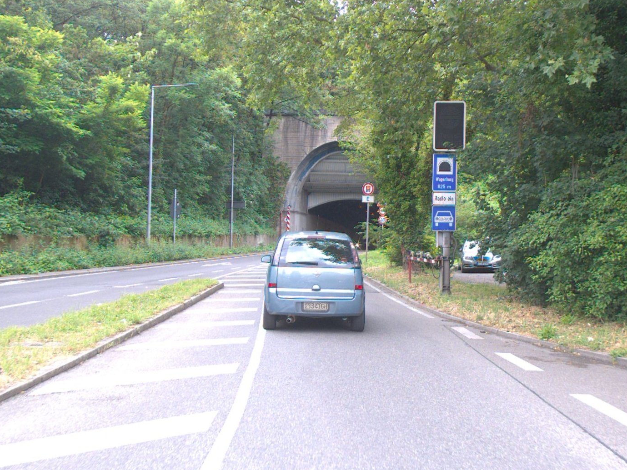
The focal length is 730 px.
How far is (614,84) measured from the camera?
13203mm

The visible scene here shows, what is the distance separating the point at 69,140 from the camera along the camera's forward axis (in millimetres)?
29484

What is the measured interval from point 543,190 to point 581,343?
455cm

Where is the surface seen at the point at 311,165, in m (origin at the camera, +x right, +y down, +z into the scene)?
(-0.17, -6.78, 75.37)

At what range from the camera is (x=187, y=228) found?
43.0m

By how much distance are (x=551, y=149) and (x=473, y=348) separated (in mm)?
4890

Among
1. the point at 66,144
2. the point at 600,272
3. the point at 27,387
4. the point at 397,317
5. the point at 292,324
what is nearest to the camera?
the point at 27,387

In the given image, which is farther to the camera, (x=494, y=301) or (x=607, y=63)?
(x=494, y=301)

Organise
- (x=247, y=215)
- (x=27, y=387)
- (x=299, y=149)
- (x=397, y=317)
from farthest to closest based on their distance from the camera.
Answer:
(x=299, y=149) > (x=247, y=215) > (x=397, y=317) > (x=27, y=387)

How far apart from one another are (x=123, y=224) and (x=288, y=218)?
127 ft

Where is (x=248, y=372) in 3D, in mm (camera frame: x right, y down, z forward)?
(-723, 1454, 8287)

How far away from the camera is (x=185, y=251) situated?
39.6 m

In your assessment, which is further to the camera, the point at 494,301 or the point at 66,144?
the point at 66,144

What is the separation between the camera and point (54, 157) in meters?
29.8

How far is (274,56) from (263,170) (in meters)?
50.7

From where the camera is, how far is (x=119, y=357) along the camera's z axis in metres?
9.13

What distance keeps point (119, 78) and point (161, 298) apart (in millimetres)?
24287

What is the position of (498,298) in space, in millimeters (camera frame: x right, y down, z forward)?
(4165, 1379, 16362)

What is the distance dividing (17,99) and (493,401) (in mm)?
25728

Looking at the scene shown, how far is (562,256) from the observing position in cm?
1276

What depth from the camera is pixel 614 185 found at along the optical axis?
12.1 meters

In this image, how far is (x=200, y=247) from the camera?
44404 mm

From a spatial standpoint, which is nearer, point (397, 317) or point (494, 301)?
point (397, 317)
